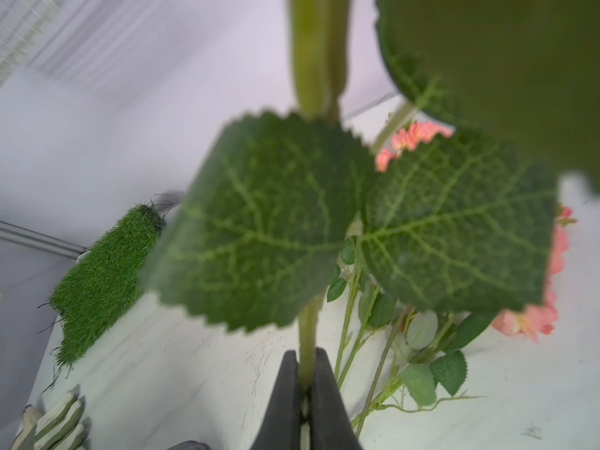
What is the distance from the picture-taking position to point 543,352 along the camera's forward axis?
21.7 cm

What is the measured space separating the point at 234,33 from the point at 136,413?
1.848 feet

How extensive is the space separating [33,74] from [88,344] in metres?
0.470

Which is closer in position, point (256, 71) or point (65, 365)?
point (256, 71)

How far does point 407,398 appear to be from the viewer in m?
0.251

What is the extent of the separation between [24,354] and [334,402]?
3.105ft

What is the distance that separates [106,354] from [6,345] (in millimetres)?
353

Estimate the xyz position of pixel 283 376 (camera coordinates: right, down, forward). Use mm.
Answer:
(-5, 44, 80)

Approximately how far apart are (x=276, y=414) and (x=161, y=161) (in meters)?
0.562

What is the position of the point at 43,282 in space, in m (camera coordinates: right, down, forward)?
(-0.709, 0.149, 0.704)

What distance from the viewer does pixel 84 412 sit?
475 millimetres

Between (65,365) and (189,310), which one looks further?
(65,365)

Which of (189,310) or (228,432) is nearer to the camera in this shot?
(189,310)

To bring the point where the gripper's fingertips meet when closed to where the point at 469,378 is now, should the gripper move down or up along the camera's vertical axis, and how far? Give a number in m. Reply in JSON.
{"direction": "down", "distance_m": 0.084}

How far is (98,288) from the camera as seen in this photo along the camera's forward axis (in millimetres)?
542

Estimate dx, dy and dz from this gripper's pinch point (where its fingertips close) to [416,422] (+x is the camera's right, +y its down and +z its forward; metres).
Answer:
(0.109, 0.126, 0.145)

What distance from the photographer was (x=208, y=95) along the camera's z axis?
41.6 centimetres

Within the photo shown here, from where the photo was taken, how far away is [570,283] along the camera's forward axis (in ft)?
0.739

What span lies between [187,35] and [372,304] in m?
0.410

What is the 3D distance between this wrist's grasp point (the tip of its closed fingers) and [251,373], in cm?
28.9

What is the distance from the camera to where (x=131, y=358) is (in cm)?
47.0

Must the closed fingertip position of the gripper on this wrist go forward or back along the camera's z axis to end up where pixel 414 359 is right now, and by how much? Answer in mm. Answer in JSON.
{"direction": "forward", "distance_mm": 144}

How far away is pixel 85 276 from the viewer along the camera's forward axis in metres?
0.555

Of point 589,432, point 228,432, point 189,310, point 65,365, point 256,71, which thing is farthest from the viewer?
point 65,365

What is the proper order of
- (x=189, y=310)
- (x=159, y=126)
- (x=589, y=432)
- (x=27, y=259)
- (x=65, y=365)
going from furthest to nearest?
1. (x=27, y=259)
2. (x=65, y=365)
3. (x=159, y=126)
4. (x=589, y=432)
5. (x=189, y=310)

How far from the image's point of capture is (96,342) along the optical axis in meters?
0.540

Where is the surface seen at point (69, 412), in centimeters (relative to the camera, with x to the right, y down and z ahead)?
(-42.9, 32.5, 47.7)
